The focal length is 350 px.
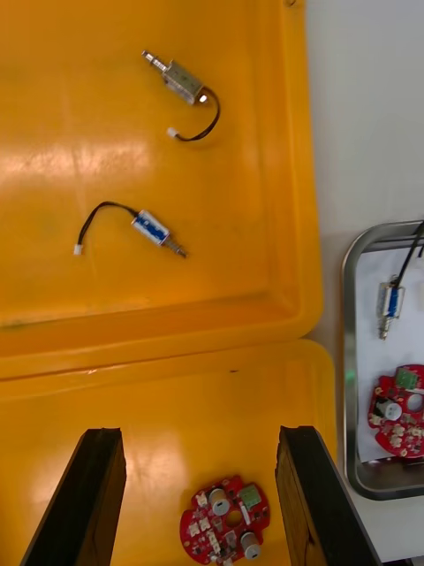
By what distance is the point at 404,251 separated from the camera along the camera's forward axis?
310 millimetres

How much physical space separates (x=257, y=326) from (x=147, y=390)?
133mm

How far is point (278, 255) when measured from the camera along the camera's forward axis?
280mm

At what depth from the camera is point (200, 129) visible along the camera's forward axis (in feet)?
0.923

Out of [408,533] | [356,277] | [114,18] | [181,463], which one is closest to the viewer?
[114,18]

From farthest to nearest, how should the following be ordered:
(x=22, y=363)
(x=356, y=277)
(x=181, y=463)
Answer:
1. (x=181, y=463)
2. (x=356, y=277)
3. (x=22, y=363)

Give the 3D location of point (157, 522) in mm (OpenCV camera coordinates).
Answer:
(-45, 245, 339)

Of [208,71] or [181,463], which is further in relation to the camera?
[181,463]

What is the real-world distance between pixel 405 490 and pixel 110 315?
0.319 metres

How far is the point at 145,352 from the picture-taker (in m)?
0.242

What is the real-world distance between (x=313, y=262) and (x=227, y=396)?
15.7cm

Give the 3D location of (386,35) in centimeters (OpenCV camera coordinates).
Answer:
(15.0, -19.5, 28.1)

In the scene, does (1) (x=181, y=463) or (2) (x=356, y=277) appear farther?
(1) (x=181, y=463)

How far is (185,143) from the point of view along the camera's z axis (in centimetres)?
28.2

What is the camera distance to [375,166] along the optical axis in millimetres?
298

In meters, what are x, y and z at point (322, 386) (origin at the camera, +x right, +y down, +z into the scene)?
(0.088, 0.083, 0.256)

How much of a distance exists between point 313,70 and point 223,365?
24.7cm

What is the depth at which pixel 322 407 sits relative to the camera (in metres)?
0.259

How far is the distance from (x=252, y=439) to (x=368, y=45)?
0.362m

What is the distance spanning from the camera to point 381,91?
288 millimetres

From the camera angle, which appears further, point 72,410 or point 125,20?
point 72,410

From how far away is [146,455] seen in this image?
1.070 ft

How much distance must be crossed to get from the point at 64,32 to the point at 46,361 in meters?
0.246
